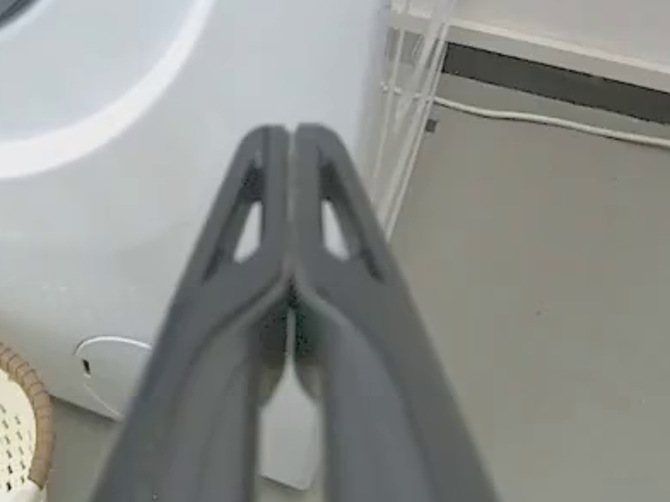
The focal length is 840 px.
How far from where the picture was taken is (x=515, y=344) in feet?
2.43

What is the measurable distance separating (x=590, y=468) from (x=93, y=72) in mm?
484

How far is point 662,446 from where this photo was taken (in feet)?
2.27

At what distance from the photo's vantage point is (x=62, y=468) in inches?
24.24

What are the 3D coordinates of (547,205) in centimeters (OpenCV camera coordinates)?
(20.8, -4.8, 84.6)

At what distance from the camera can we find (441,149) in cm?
88.7

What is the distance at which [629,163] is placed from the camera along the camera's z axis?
0.89 meters

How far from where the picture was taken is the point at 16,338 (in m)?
0.58

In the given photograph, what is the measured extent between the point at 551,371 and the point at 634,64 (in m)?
0.36

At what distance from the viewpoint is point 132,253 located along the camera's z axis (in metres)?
0.46

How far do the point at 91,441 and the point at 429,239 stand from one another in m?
0.36

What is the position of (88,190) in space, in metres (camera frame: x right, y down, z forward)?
(-0.131, -0.032, 0.433)

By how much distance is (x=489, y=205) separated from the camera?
84.1cm

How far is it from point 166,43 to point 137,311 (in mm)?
195

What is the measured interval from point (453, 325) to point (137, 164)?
40.5 cm

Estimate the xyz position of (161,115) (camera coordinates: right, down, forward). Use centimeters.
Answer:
(-8.1, -6.3, 37.8)

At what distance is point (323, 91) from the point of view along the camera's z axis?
34.1 centimetres
